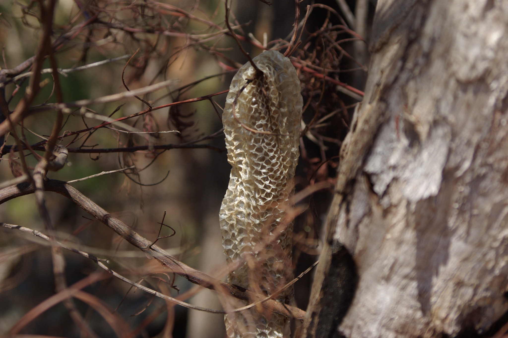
<question>So how much further back is the thin twig at (101, 174) than point (394, 134), then?</question>
<answer>Roughly 0.063 m farther from the camera.</answer>
<question>Could you tell me how far apart the thin twig at (101, 174) and point (394, 134) really are?</question>
<answer>Estimated: 0.171 m.</answer>
<question>is point (497, 117) further away than 0.1 m from cam
Write 1 for yes and 0 for no.</question>
<answer>1</answer>
<question>Find the depth of point (381, 271).</question>
<answer>It's 0.191 m away.</answer>
<question>Camera distance of point (496, 189)?</question>
<answer>Somewhere near 0.177 m.</answer>
<question>how far between point (496, 189) and point (381, 271)</question>
<answer>Around 0.062 m, point to point.</answer>
